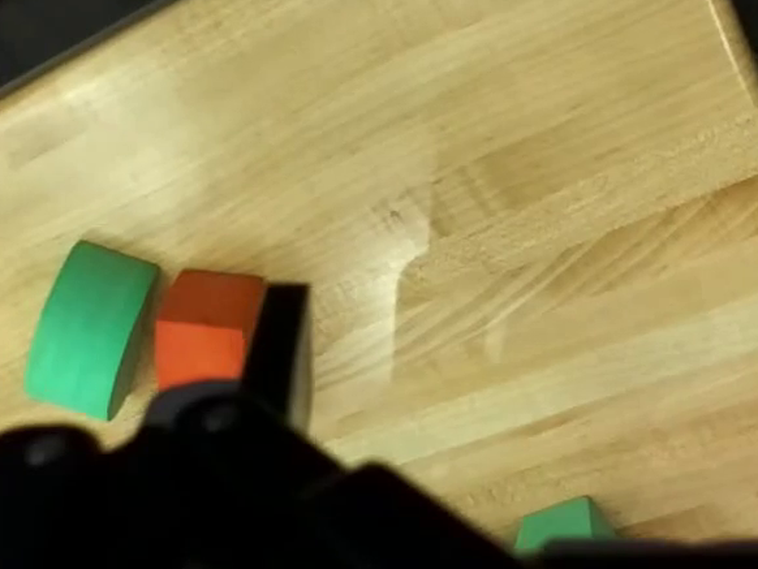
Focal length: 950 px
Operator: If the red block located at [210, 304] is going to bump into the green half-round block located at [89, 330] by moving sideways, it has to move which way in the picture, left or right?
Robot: Left
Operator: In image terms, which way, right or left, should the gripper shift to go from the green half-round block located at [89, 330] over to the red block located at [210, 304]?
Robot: Right
